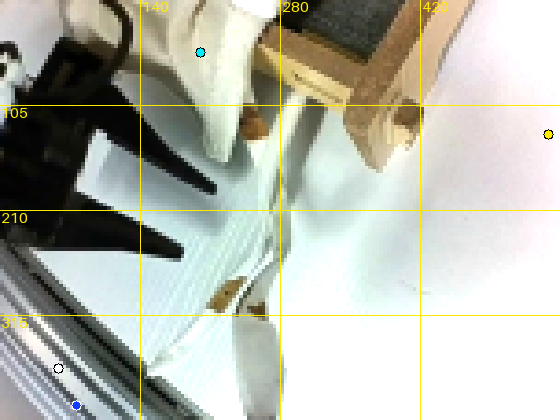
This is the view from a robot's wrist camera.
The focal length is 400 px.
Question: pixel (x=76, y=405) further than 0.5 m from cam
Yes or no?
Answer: No.

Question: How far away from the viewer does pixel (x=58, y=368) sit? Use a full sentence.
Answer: In this image, the depth of pixel (x=58, y=368) is roughly 0.273 m.

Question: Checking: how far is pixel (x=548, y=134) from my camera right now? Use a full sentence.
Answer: Relative to the camera, pixel (x=548, y=134) sits at a depth of 0.188 m.

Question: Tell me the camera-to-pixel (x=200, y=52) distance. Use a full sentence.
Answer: In camera coordinates, pixel (x=200, y=52) has a depth of 0.149 m.

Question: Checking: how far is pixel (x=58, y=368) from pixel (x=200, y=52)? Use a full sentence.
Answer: The distance separating pixel (x=58, y=368) and pixel (x=200, y=52) is roughly 0.271 m.

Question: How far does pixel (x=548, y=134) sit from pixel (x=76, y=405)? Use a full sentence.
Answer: The vector from pixel (x=76, y=405) to pixel (x=548, y=134) has a length of 0.382 m.

